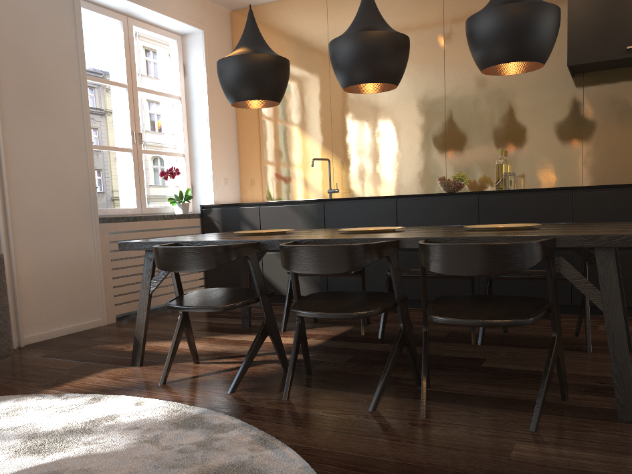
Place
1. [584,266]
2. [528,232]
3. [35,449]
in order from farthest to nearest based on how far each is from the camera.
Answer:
[584,266] → [528,232] → [35,449]

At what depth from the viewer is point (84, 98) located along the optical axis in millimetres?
4355

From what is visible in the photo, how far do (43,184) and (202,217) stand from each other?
1.66 m

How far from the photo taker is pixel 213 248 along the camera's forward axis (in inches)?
102

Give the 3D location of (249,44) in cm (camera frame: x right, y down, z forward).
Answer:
(-36, -104, 330)

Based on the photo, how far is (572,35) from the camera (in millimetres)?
4217

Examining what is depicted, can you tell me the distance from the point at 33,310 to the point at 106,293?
2.08 feet

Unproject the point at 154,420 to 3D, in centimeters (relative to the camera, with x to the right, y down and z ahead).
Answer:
(-63, 72, 227)

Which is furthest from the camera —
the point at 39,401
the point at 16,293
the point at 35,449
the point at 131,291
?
the point at 131,291

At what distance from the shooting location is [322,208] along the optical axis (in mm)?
4920

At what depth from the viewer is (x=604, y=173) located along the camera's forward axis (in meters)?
4.59

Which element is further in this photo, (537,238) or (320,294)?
(320,294)

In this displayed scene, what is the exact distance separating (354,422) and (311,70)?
13.6ft

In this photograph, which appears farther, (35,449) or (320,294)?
(320,294)

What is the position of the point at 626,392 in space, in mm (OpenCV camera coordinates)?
(1127, 563, 2112)

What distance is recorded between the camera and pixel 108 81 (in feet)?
16.1

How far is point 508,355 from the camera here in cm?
309

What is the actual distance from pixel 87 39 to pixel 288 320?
20.1m

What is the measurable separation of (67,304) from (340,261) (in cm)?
266

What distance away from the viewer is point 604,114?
4568 mm

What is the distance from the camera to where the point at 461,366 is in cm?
291

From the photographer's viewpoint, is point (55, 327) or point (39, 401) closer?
point (39, 401)

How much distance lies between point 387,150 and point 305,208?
98 centimetres
